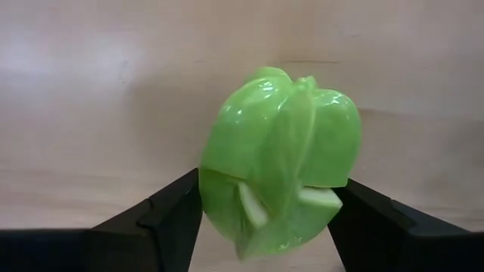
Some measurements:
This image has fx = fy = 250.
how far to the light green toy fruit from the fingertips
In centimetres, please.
~3.5cm

